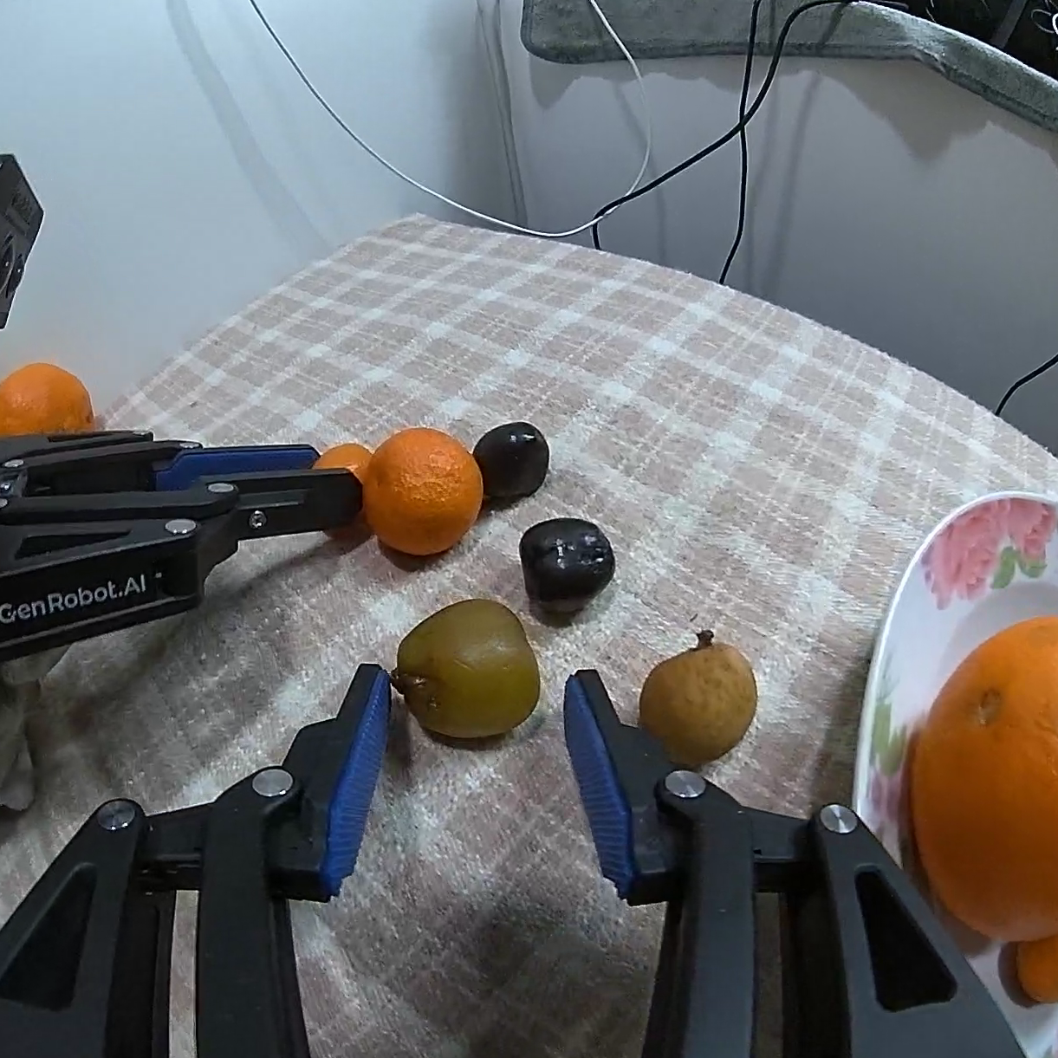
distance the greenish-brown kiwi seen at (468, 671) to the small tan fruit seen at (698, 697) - 2 inches
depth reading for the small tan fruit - 4 inches
